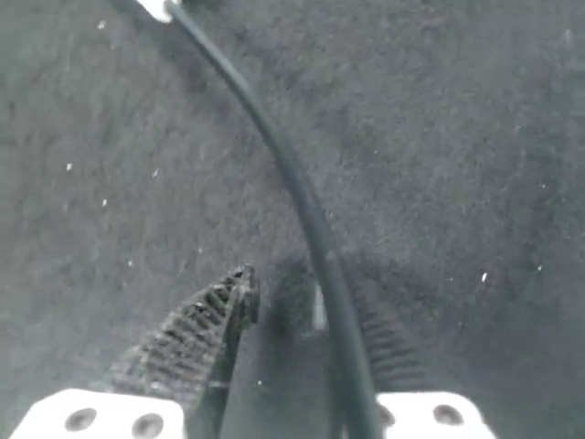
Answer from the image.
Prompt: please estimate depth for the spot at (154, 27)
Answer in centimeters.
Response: 14.0 cm

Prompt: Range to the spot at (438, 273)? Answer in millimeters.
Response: 140 mm

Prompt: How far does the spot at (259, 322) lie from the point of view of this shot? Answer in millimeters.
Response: 127 mm

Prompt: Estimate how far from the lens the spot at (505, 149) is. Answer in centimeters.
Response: 14.5 cm

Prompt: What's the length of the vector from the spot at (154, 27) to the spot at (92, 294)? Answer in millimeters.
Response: 90 mm

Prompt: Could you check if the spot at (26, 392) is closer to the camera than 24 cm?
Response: yes

